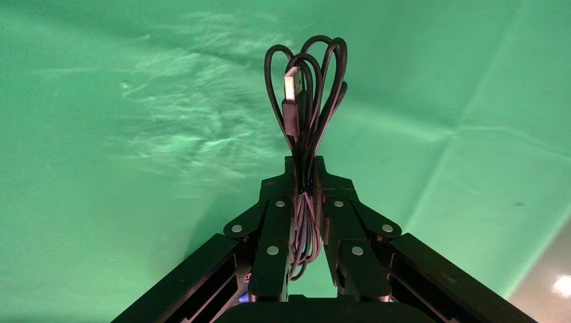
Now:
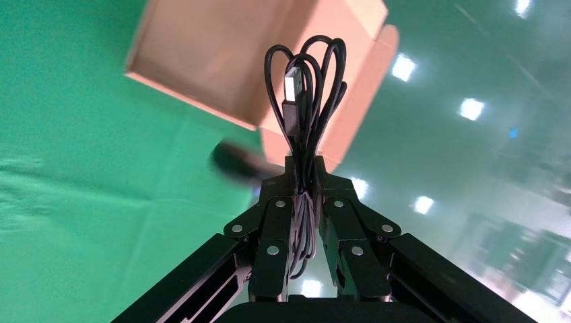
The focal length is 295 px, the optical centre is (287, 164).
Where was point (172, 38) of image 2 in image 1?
out of view
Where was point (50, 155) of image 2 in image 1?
[308, 33]
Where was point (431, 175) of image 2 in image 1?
out of view
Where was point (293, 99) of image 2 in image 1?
moved
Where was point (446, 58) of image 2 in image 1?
out of view
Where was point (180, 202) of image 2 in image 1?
[495, 134]
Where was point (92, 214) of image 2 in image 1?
[356, 151]
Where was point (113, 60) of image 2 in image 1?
out of view
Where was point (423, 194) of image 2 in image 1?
out of view
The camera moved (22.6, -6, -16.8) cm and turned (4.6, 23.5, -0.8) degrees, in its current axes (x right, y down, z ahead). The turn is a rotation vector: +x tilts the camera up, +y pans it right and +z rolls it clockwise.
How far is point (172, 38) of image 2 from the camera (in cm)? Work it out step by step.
Same point in image 1: out of view, so can't triangulate
Depth ≈ 37.8 cm
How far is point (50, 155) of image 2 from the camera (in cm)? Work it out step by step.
Same point in image 1: (308, 33)
Lens distortion: small
Corrected for the turn = (308, 33) rotated by (-4.6, -23.5, 0.8) degrees = (186, 54)
Shift in x = 186 - 50 = 136 px
Pixels from centre = 186 - 287 = -101 px
Depth = (focal length * move right - pixels from centre * move ahead) / shift = (295 * 22.6 - (-101) * (-16.8)) / 136 = (6667 - 1696.8) / 136 = 4970.2 / 136 = 36.5 cm
